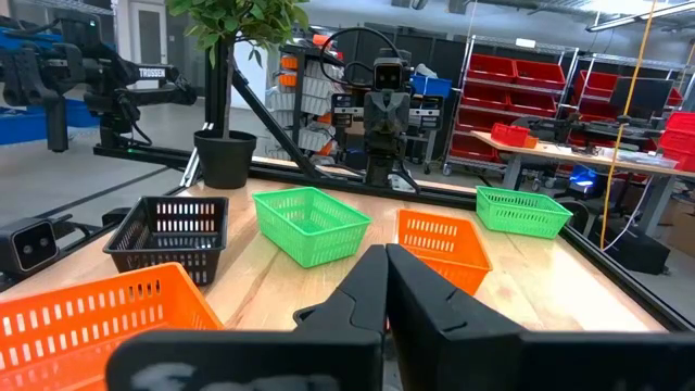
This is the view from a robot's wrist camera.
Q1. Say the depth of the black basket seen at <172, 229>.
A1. 47.8 cm

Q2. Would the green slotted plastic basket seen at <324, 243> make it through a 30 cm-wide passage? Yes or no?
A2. yes

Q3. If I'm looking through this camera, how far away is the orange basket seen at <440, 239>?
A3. 52.8 cm

